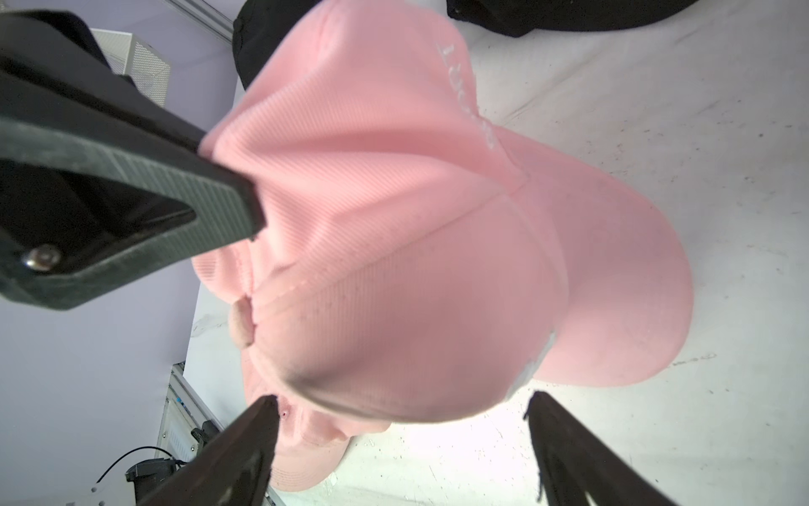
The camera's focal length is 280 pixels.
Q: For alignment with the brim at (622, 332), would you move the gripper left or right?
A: I'm going with right.
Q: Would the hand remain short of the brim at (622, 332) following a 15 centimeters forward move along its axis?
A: No
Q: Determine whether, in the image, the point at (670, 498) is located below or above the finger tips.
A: The point at (670, 498) appears below the finger tips in the image.
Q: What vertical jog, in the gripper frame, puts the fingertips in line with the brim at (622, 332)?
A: You'd move 4.8 centimeters down.
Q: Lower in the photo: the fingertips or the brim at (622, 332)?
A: In the photo, the fingertips appear lower than the brim at (622, 332).
